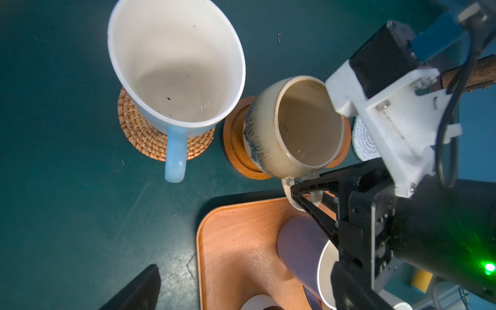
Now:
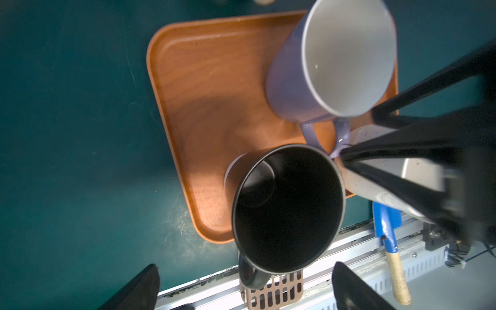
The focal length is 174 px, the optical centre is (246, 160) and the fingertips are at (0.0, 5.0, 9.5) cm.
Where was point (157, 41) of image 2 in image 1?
[206, 218]
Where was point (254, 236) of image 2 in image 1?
out of view
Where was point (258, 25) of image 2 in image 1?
[278, 199]
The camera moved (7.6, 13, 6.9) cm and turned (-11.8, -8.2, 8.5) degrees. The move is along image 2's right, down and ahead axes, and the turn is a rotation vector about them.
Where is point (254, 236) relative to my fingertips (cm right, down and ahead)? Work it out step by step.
Same point in image 1: out of view, so can't triangulate
Estimated depth ≈ 14.6 cm
Right of the camera ≈ 0.7 cm
Down from the camera ≈ 5.9 cm
From the fingertips = (right, down, depth) - fingertips = (0.7, 5.9, 14.6) - (0.0, 5.0, 9.5) = (0.7, 0.9, 5.1) cm
Between the fingers? no
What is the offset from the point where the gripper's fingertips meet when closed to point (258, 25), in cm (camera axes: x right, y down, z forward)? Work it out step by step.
Same point in image 1: (278, 199)
Lens distortion: small, but non-square pixels can throw off triangulation
Estimated depth ≈ 19.1 cm
Right of the camera ≈ 1.4 cm
Down from the camera ≈ -14.0 cm
From the fingertips = (right, down, depth) - fingertips = (1.4, -14.0, 19.1) - (0.0, 5.0, 9.5) = (1.4, -19.0, 9.6) cm
Between the fingers? no
